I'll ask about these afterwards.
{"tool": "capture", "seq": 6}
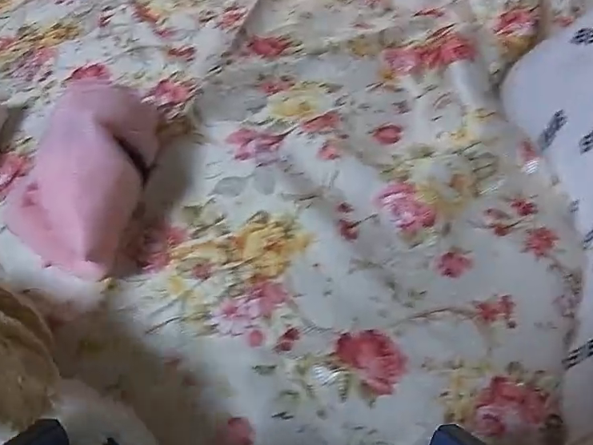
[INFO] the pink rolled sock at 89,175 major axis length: 2.9 in
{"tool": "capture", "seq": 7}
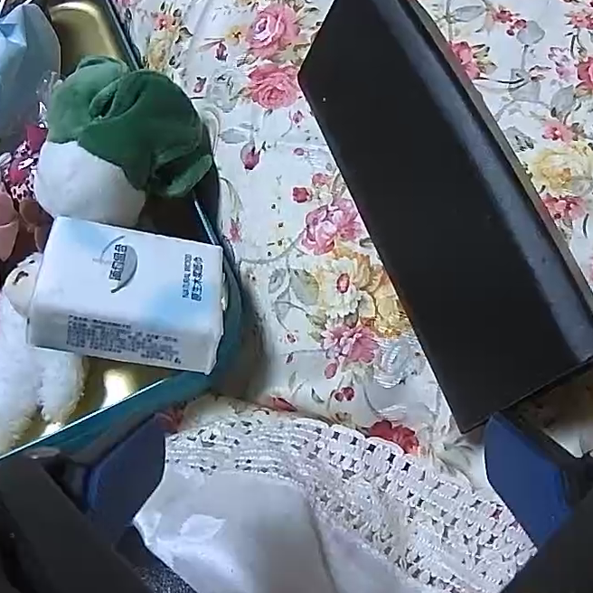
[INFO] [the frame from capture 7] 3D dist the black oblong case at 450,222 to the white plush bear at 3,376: 7.9 in
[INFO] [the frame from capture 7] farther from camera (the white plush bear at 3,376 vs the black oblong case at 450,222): The white plush bear
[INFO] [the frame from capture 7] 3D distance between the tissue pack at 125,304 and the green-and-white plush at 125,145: 2.8 in
